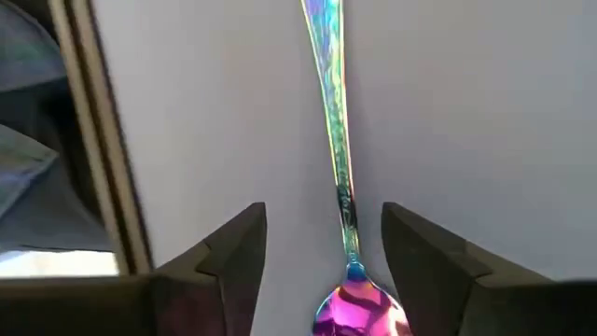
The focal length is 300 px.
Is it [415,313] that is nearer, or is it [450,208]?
[415,313]

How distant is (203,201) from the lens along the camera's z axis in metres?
0.14

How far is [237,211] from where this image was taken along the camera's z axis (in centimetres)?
13.9

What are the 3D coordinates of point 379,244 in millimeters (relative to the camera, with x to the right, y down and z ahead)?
(33, 30, 121)

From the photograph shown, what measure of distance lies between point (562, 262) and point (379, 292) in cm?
6.4

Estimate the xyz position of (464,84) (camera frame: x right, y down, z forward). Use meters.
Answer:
(0.060, -0.030, 0.108)

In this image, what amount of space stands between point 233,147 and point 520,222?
11.5cm

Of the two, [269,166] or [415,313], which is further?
[269,166]

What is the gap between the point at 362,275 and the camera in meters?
0.12

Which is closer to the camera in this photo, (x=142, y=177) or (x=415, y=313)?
(x=415, y=313)

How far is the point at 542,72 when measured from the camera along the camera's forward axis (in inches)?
3.98

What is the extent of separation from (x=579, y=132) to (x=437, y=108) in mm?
45

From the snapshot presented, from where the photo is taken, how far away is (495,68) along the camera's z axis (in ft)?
0.34

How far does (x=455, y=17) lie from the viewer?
0.351 feet

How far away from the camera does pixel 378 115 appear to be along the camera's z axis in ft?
0.39

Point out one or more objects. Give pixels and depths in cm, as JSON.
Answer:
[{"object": "iridescent purple-teal spoon", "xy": [333, 140], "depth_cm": 12.3}]

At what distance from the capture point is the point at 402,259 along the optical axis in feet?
0.30

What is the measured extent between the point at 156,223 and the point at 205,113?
6.2 centimetres
